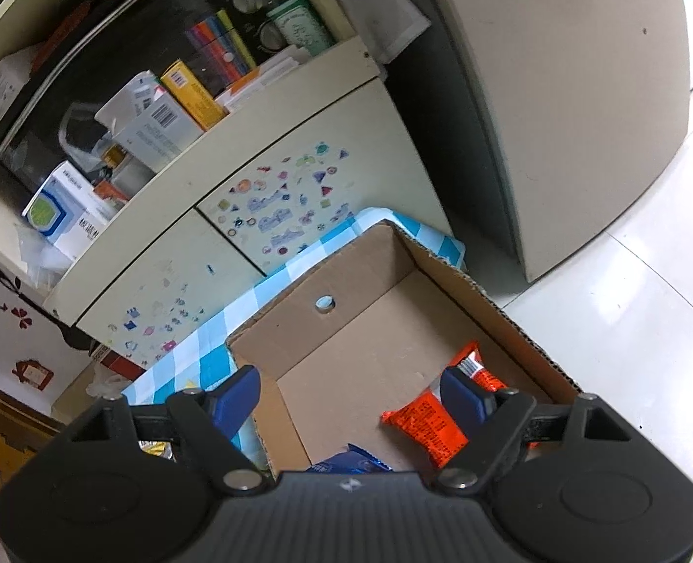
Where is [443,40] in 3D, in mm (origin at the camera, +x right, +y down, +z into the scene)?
(109, -273, 336)

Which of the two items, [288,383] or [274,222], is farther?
[274,222]

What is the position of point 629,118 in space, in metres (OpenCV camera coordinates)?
(0.445, -0.261, 0.405)

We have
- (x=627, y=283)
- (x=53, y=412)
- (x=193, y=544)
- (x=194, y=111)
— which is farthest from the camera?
(x=53, y=412)

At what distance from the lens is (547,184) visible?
433 mm

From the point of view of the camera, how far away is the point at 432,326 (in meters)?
0.312

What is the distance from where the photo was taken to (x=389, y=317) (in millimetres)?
341

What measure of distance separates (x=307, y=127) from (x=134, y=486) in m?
0.400

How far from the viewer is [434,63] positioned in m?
0.388

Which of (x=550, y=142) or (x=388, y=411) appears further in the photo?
(x=550, y=142)

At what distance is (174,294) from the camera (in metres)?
0.459

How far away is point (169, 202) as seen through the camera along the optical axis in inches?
15.06

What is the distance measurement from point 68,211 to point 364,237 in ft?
1.225

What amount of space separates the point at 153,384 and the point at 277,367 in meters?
0.274

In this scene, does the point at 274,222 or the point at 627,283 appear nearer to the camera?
the point at 274,222

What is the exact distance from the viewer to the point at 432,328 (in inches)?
12.26

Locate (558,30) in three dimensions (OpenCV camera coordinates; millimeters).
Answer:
(236, -283, 286)

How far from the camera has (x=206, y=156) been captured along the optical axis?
14.46 inches

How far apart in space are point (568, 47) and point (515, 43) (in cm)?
9.1

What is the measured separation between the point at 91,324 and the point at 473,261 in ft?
2.184

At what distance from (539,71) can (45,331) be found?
1388 millimetres

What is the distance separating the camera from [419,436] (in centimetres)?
22.8

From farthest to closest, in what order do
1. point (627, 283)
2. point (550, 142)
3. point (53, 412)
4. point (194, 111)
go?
point (53, 412) > point (627, 283) > point (550, 142) > point (194, 111)
